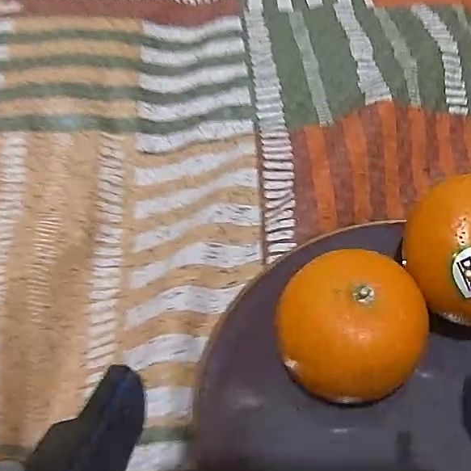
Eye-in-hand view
If air were blown at the smaller orange at pixel 351,324 from the outside inward toward the photo's middle, which way would the smaller orange at pixel 351,324 be pushed, left or right?
Answer:
left
Does a leftward nudge carry the smaller orange at pixel 351,324 toward the centre or away from the centre of the image?
Answer:
toward the centre
